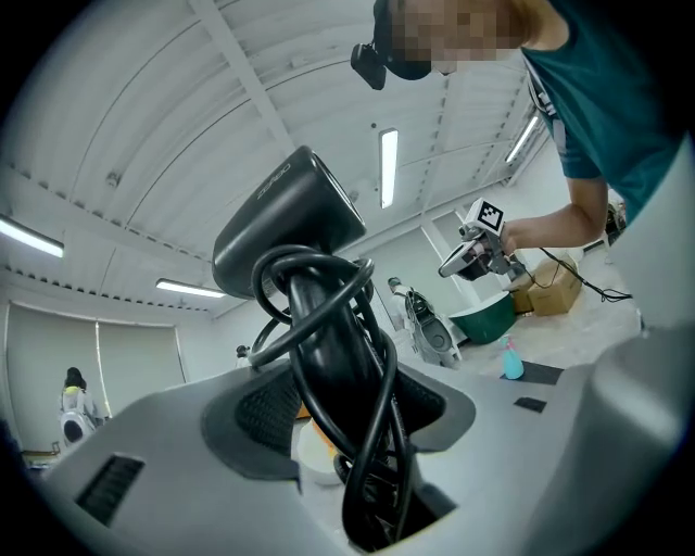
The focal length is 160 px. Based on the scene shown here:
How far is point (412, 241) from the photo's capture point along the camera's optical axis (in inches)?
140.54

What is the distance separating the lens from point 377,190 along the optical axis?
2.407m

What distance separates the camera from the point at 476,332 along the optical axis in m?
2.278

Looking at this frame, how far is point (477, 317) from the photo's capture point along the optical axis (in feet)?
6.969

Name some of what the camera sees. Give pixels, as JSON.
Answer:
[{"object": "barrel", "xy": [288, 223]}]

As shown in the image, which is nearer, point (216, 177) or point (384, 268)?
point (216, 177)

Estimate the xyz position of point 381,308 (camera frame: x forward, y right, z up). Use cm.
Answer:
(320.6, 73.8, -61.9)

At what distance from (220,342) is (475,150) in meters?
7.114

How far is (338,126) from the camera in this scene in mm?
1247

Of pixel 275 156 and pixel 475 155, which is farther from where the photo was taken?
pixel 475 155

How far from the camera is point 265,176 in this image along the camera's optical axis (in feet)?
4.737

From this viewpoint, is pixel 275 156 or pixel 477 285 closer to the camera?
pixel 275 156

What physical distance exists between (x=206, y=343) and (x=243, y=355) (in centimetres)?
165.6

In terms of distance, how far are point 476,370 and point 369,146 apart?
10.378 feet

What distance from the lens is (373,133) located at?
1424 mm

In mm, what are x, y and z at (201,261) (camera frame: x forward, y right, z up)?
(2016, -2168, 257)

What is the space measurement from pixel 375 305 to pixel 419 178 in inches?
99.42

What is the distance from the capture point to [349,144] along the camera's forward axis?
1.493 meters
